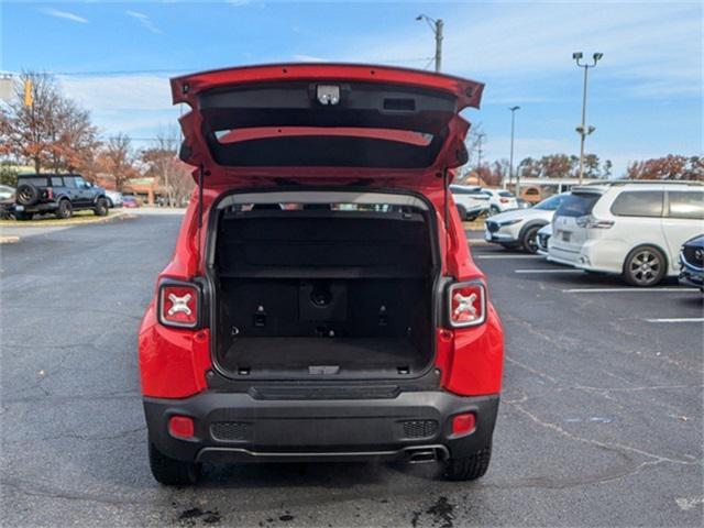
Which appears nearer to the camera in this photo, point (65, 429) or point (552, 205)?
point (65, 429)

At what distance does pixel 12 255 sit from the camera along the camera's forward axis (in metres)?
12.7

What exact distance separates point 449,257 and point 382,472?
133 centimetres

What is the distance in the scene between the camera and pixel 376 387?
2740 millimetres

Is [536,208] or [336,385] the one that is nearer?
[336,385]

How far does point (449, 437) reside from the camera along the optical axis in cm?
273

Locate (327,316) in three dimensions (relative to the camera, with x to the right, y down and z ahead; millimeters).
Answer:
(-157, 331, 3703)

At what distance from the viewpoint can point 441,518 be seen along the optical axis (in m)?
2.87

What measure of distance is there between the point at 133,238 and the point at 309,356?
51.5 feet

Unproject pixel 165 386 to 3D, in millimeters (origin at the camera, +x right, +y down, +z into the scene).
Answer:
(-866, 570, 2713)

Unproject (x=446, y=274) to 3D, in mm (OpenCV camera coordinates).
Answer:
(465, 52, 2889)

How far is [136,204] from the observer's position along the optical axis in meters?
56.4

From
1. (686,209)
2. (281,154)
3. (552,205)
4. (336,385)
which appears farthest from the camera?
(552,205)

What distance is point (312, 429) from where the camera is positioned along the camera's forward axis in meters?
2.64

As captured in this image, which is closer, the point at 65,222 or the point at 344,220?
the point at 344,220

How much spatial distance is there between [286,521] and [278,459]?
1.22 ft

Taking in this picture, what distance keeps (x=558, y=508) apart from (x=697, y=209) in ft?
27.8

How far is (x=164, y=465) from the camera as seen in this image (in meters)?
3.01

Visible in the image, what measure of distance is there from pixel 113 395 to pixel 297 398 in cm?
245

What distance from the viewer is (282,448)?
266 centimetres

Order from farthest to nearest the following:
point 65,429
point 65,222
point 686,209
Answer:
point 65,222
point 686,209
point 65,429

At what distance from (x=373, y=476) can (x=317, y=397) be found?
90 cm

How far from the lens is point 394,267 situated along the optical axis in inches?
141
